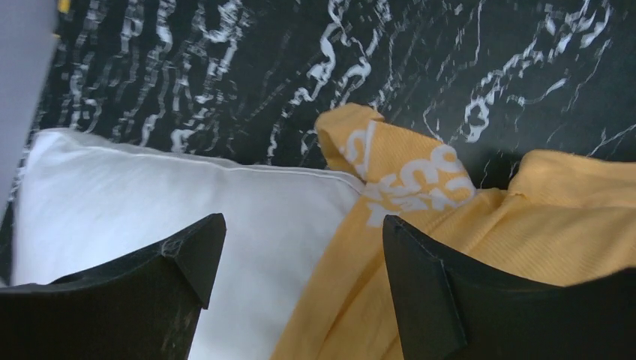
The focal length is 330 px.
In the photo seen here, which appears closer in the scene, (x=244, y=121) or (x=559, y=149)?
(x=559, y=149)

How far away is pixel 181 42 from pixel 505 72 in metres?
0.375

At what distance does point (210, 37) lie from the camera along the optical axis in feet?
1.305

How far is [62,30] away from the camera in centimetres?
47.3

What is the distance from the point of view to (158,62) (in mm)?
421

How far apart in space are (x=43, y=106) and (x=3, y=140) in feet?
0.382

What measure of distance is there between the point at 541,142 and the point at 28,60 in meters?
0.707

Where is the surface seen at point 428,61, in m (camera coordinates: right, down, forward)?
(0.111, -0.124, 0.328)

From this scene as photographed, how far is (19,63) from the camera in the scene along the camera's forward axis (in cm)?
49.4

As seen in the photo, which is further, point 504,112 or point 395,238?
point 504,112

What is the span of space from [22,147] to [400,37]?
0.591 m

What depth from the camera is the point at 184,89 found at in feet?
1.348

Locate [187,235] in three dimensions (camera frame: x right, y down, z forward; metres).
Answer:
(-0.046, 0.018, 0.113)

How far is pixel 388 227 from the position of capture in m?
0.130

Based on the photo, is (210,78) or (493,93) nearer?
(493,93)

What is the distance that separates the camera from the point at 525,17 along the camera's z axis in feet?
0.991

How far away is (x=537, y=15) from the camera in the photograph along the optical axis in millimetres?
300

